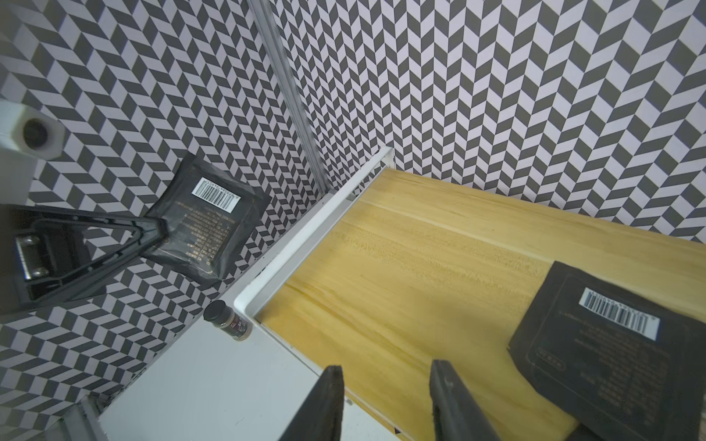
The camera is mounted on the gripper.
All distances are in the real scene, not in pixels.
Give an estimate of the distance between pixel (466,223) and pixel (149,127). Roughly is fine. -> I get 57 centimetres.
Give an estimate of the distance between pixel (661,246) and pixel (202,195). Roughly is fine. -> I get 35 centimetres.
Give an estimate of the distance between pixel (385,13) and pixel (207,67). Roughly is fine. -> I get 36 centimetres.
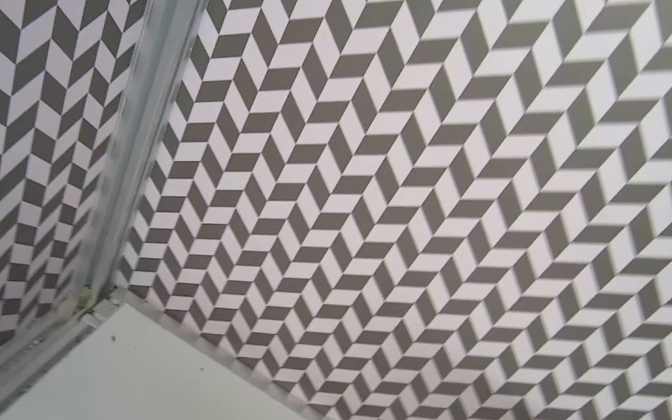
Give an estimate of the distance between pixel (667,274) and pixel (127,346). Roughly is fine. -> I get 50 centimetres.
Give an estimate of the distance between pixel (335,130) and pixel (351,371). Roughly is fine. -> I get 26 centimetres.
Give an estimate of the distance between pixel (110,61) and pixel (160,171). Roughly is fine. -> I get 12 centimetres.
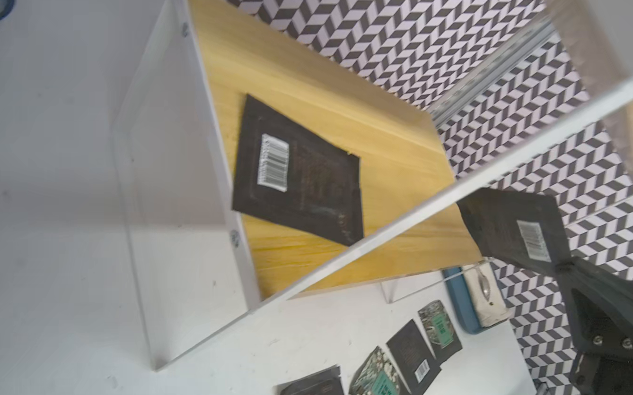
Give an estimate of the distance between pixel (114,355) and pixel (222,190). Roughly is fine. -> I get 17 centimetres.
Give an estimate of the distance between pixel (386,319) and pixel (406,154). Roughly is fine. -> I get 25 centimetres.
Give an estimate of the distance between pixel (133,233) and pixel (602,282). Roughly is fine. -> I get 37 centimetres.
